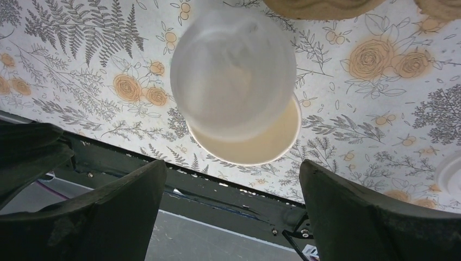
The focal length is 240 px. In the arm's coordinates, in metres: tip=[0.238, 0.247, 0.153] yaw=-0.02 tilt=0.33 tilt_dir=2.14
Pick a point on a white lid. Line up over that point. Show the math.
White lid: at (447, 176)
Where the gripper would land: (256, 75)
Gap right in the picture ≈ 0.253 m
Gap up in the picture ≈ -0.121 m
Picture right, in the arm's axes = (cos(yaw), sin(yaw)) = (cos(-0.02), sin(-0.02)) = (1.000, -0.020)
Picture up, in the arm's axes = (-sin(yaw), cos(yaw)) = (0.020, 1.000)
Move = gap right × picture right + gap up × picture up = 0.253 × (1.000, -0.020) + (-0.121) × (0.020, 1.000) = (0.251, -0.126) m
Target = tip + move = (0.238, 0.247) + (0.251, -0.126) = (0.489, 0.121) m
Length of the move = √(0.251² + (-0.126)²) = 0.281 m
Already lined up (within 0.02 m)? 0.281 ≥ 0.02, so no
